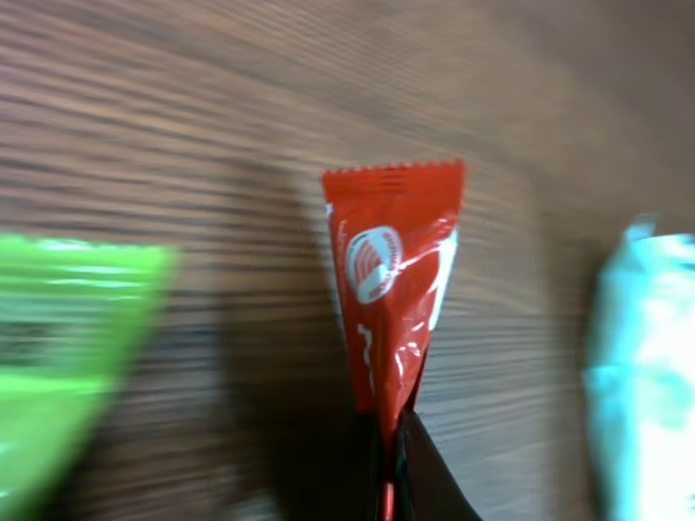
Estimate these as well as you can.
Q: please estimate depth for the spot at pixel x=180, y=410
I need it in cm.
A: about 8.8 centimetres
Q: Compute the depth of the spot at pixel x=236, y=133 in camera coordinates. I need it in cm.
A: about 10.0 centimetres
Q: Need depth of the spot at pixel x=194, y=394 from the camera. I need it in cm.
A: about 9.0 centimetres
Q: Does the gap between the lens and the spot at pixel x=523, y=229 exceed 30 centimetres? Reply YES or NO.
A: NO
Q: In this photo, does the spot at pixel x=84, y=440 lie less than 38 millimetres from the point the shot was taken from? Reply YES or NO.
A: NO
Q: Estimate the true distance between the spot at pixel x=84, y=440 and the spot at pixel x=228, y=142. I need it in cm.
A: about 6.0 centimetres
